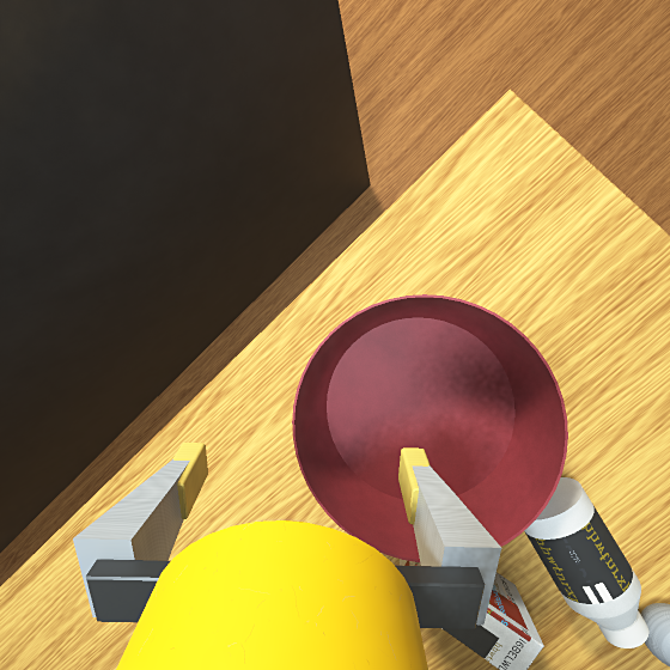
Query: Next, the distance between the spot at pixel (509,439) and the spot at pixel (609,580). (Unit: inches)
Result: Roughly 4.1 in.
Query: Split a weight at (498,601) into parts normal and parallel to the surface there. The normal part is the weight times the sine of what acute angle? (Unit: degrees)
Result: Roughly 0°.
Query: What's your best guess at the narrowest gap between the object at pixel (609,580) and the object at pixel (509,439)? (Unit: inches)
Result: Roughly 0.6 in.
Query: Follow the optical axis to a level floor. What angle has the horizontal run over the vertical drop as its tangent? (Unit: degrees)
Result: Roughly 9°.
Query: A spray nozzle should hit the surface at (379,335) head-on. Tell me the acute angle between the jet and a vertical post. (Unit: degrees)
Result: Roughly 0°.
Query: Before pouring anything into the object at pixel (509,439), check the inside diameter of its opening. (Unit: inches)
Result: Roughly 7.0 in.
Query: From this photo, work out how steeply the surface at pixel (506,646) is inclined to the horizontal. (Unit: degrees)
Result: Roughly 0°.
